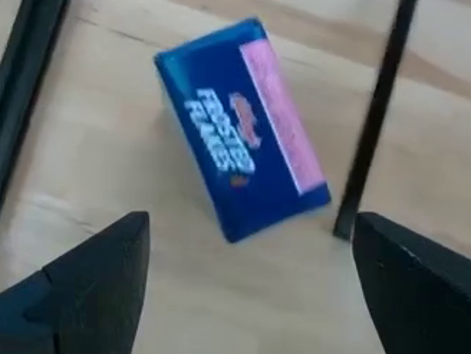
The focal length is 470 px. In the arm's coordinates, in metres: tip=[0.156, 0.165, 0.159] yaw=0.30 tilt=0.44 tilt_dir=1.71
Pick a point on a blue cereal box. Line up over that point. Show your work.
Blue cereal box: pixel (239, 121)
Spot straight below the gripper: (234, 221)
Gap right in the image ≈ 0.001 m
Gap up in the image ≈ 0.034 m
Image right, in the arm's axes = (cos(yaw), sin(yaw)) = (cos(0.30), sin(0.30)) = (0.955, 0.296)
Image up, in the arm's axes = (-sin(yaw), cos(yaw)) = (-0.296, 0.955)
Move = gap right × image right + gap up × image up = 0.001 × (0.955, 0.296) + 0.034 × (-0.296, 0.955) = (-0.009, 0.033) m
New position = tip + move = (0.156, 0.165) + (-0.009, 0.033) = (0.147, 0.198) m
Distance to move = √((-0.009)² + 0.033²) = 0.034 m
Already lined up (within 0.02 m)? 0.034 ≥ 0.02, so no
